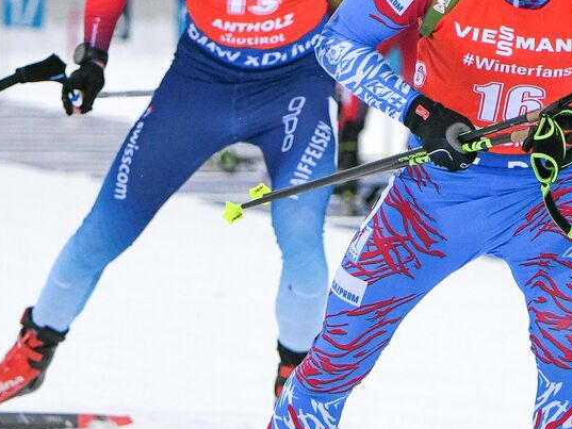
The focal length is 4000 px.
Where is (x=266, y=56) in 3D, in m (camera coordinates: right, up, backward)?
(-0.06, 0.47, -11.84)

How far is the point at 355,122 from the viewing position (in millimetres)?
20055

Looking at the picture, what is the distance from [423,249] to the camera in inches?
346

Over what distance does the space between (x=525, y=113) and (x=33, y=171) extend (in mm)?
15620

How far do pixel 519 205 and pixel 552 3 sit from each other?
461mm

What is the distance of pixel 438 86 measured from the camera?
910 centimetres

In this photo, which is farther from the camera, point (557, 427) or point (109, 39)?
point (109, 39)

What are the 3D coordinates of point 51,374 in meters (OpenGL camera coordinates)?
(-0.80, -0.55, -13.75)

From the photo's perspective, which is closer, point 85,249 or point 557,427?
point 557,427

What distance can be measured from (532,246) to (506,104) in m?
0.36

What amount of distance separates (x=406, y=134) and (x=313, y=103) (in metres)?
15.9

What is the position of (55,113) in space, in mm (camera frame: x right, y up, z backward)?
(-1818, 800, -31642)

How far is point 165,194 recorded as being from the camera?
1163 cm

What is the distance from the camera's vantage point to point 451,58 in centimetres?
897

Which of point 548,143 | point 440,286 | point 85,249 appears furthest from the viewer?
point 440,286

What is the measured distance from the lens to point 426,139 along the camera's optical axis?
847 cm

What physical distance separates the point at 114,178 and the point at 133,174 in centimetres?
6

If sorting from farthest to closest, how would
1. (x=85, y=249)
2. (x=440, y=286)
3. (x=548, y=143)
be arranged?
1. (x=440, y=286)
2. (x=85, y=249)
3. (x=548, y=143)

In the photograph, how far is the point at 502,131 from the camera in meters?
8.50

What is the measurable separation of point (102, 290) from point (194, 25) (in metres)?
4.98

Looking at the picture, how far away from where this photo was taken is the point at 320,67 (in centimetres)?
1208

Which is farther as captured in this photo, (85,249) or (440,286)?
(440,286)

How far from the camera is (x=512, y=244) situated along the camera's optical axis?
8.86 metres
